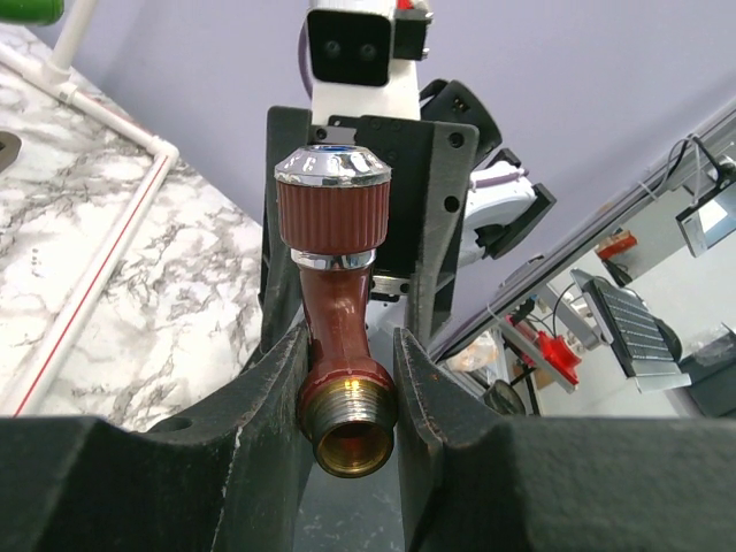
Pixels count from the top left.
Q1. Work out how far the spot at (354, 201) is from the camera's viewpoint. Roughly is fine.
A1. 138 mm

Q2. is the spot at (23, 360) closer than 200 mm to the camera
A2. nope

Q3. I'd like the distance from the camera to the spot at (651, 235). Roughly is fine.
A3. 3035 mm

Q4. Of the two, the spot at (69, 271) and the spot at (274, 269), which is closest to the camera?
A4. the spot at (274, 269)

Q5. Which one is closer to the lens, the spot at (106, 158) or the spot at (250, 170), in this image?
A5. the spot at (106, 158)

